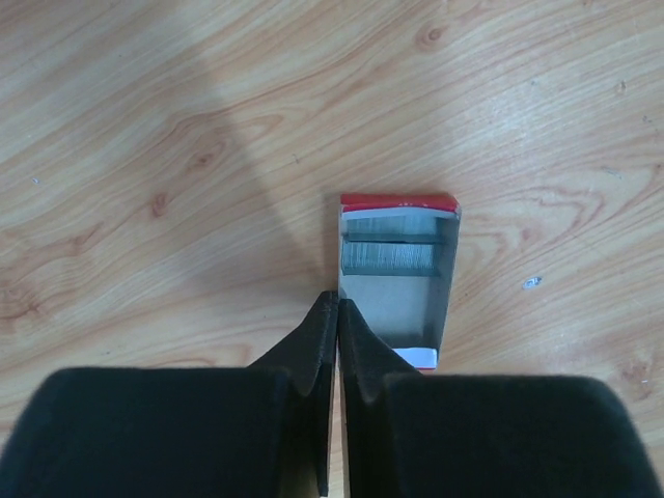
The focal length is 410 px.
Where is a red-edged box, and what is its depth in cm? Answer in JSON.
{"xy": [397, 239], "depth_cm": 14.0}
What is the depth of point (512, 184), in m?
0.133
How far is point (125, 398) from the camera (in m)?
0.033
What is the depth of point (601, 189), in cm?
13.6
